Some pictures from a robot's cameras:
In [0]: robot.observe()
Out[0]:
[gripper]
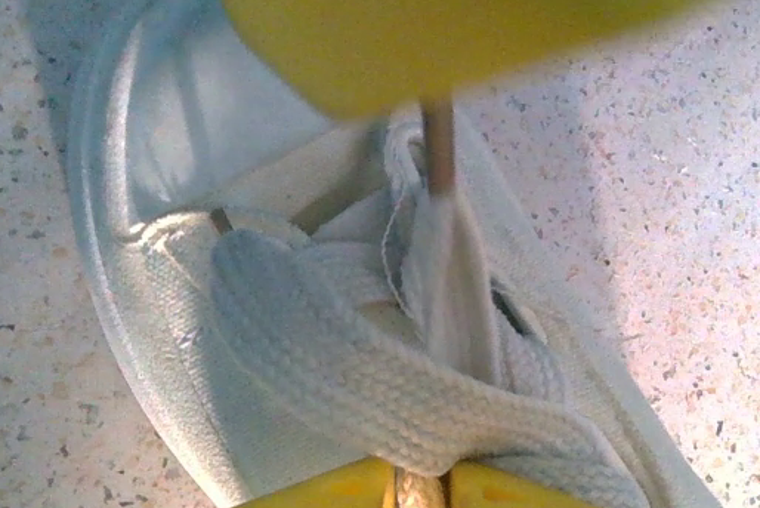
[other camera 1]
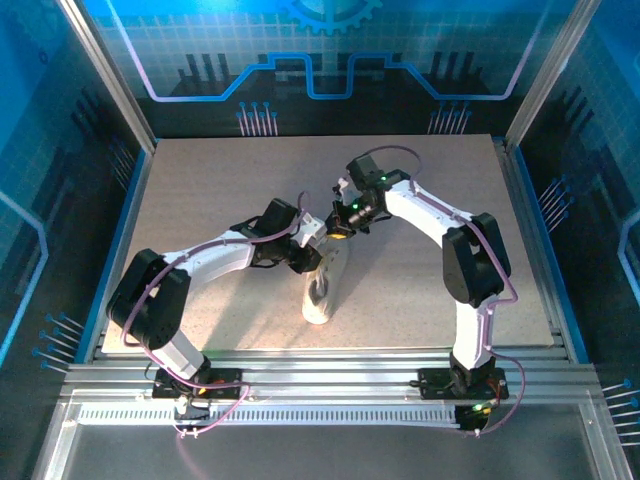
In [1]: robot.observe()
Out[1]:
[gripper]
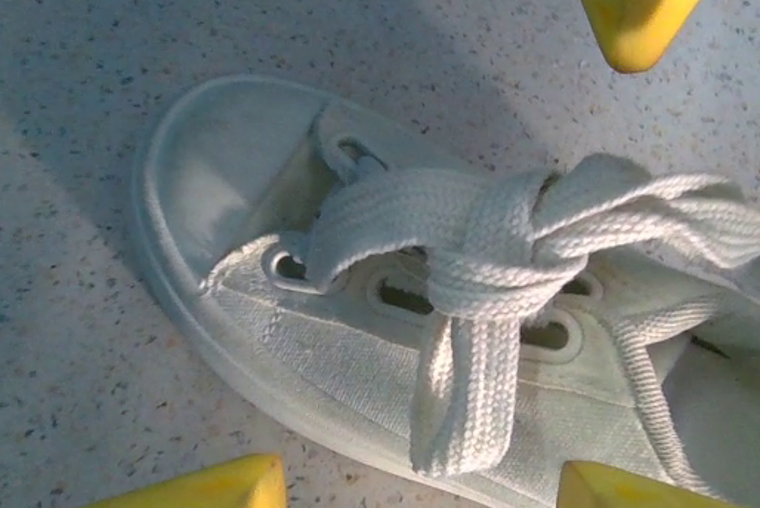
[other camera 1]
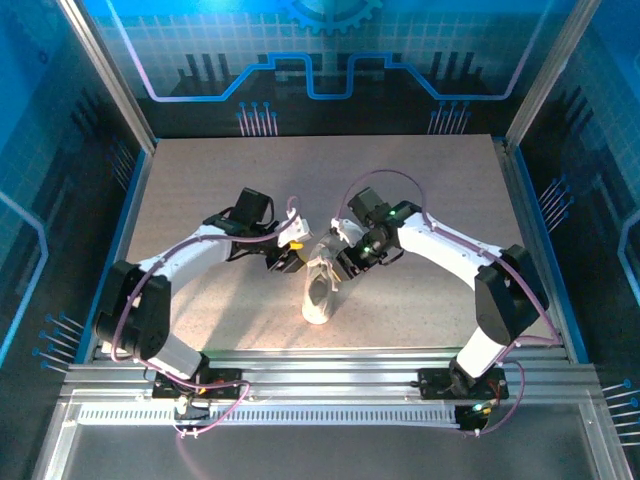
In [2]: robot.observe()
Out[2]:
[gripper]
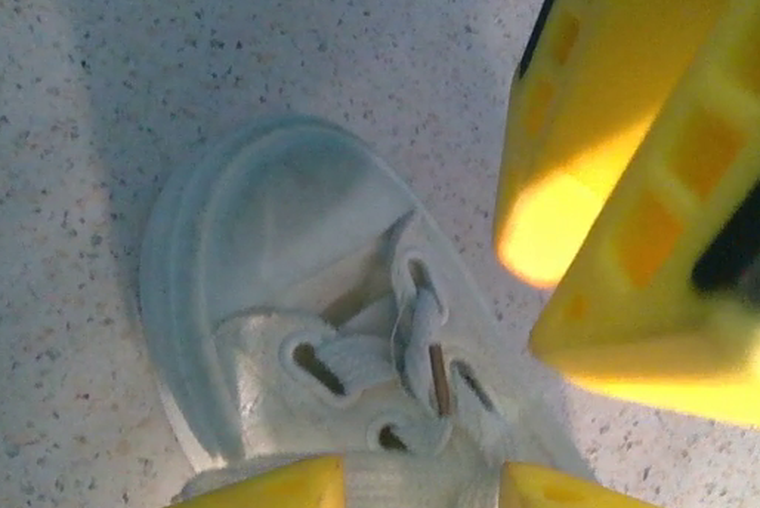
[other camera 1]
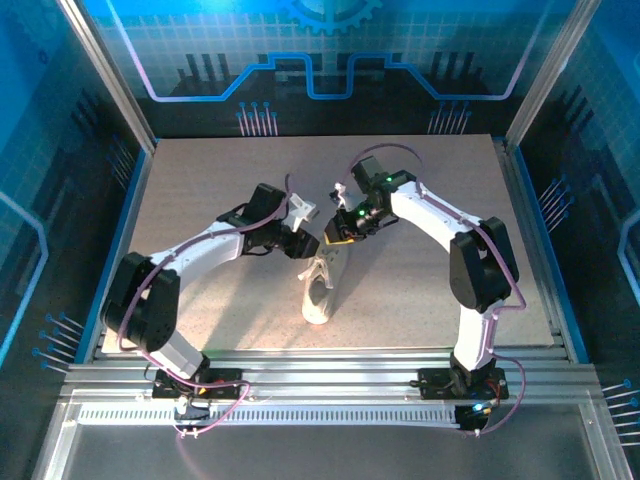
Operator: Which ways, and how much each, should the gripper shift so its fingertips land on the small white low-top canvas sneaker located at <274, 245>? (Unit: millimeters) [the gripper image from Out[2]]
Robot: 39 to the left; 12 up; 71 forward
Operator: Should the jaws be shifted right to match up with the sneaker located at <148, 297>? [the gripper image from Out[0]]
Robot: No.
